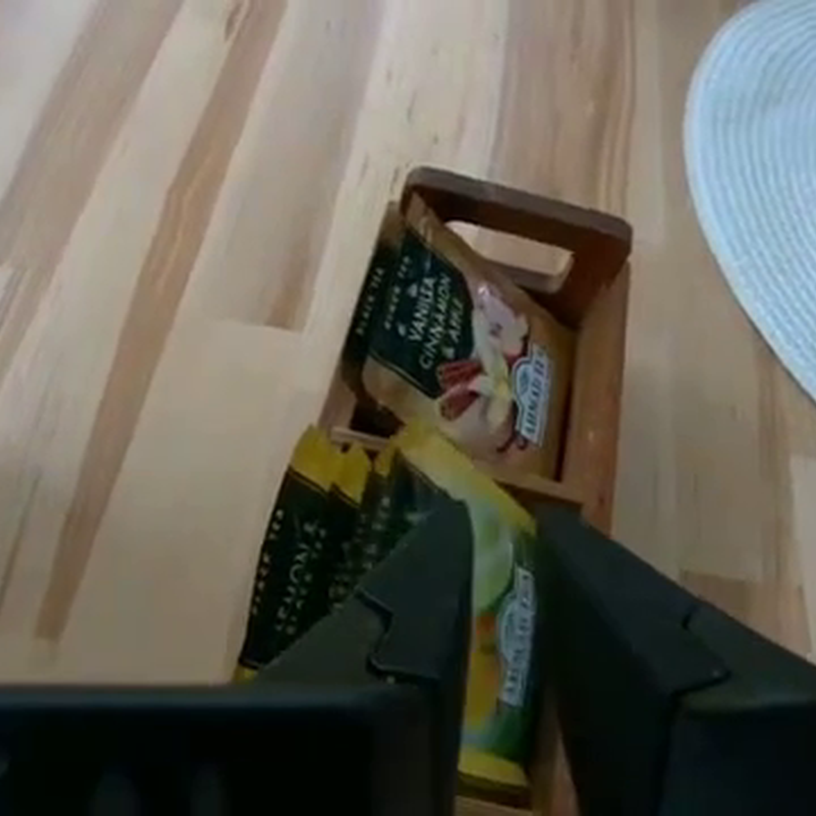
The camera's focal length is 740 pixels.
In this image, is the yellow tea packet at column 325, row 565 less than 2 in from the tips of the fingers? No.
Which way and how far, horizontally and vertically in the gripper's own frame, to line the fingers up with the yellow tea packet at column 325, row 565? Left by 1.5 in, down by 1.2 in.
